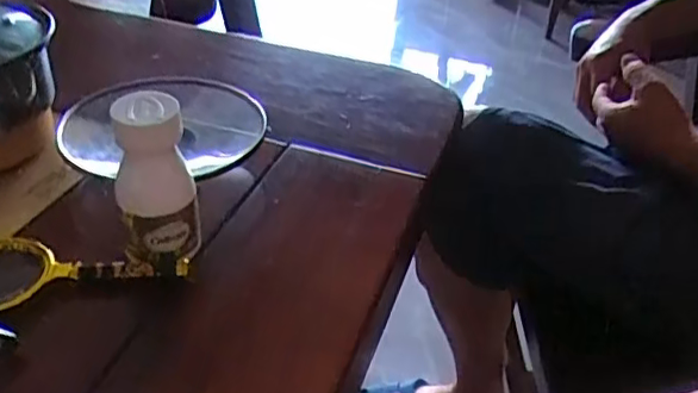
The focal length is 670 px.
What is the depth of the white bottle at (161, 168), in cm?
42.4
